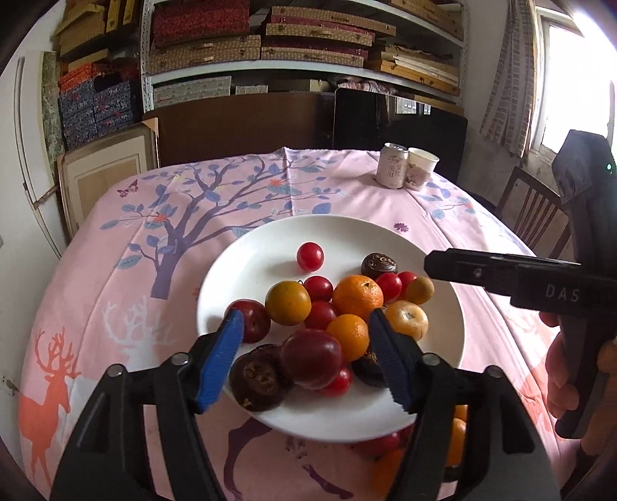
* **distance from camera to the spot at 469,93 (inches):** 41.6
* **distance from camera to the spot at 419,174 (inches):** 17.9
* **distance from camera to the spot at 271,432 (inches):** 5.6
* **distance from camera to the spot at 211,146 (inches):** 39.1
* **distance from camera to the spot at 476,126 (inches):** 43.5
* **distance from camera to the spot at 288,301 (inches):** 6.8
